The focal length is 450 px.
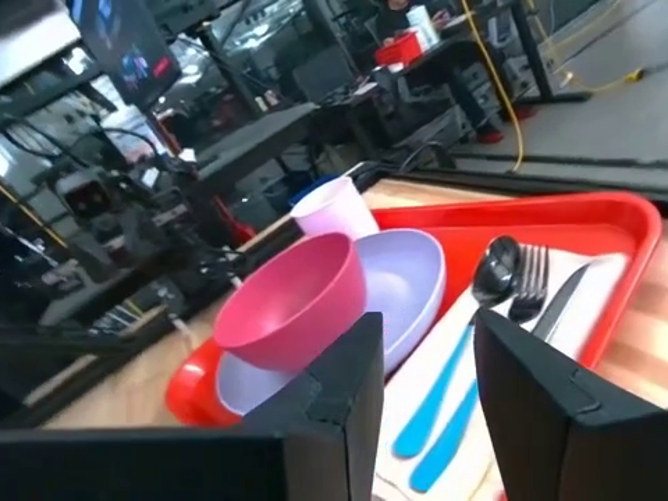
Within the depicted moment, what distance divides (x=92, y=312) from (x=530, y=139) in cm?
260.2

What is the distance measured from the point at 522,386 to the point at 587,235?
1.172ft

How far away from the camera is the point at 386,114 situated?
3.25m

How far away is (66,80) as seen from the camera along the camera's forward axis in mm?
3567

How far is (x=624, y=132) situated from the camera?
2.19 metres

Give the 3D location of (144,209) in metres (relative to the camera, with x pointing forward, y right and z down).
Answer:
(0.582, -0.230, -0.050)

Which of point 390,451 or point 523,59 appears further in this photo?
point 523,59

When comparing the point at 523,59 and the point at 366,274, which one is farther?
the point at 523,59

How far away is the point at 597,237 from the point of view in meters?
0.36

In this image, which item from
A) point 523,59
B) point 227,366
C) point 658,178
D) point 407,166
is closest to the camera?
point 227,366

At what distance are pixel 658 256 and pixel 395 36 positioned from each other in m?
2.45

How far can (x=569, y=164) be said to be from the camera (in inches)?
87.34

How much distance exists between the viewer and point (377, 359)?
8.3 centimetres

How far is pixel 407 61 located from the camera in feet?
7.92

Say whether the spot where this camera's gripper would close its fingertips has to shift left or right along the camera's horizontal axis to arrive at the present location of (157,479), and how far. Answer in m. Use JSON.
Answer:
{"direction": "left", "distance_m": 0.037}

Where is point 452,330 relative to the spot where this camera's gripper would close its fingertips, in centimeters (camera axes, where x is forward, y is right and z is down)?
(24.5, 7.2, 4.5)

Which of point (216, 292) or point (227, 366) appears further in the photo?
point (216, 292)

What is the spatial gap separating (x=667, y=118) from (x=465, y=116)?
1.26 m

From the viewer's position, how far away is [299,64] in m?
3.43

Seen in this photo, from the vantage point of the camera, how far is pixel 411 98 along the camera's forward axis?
10.792ft

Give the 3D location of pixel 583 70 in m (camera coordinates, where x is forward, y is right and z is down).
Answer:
(3.152, 1.856, -1.344)

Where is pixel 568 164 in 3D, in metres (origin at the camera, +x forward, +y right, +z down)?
(2.219, 1.219, -0.446)

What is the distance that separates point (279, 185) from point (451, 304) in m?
4.78

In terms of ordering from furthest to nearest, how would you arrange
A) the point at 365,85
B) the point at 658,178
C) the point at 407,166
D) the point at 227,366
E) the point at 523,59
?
the point at 523,59, the point at 365,85, the point at 658,178, the point at 407,166, the point at 227,366

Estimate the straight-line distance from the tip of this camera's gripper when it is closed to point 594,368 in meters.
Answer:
0.19

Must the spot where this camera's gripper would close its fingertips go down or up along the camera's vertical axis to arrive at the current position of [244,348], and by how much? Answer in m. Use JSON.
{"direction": "down", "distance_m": 0.059}

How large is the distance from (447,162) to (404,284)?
1.059 feet
